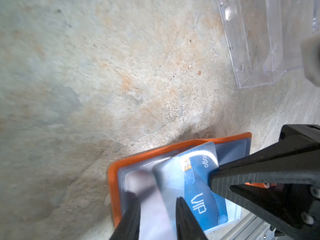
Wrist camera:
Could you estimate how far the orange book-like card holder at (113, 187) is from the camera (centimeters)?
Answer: 8.8 cm
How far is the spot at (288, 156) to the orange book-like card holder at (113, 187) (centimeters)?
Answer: 12.5 cm
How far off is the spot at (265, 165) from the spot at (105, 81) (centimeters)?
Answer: 12.4 cm
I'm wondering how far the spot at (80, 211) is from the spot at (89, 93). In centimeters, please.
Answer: 6.9 cm
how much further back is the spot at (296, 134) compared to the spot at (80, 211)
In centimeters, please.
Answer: 3.7 cm
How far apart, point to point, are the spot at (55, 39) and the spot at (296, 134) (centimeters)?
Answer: 18.3 cm
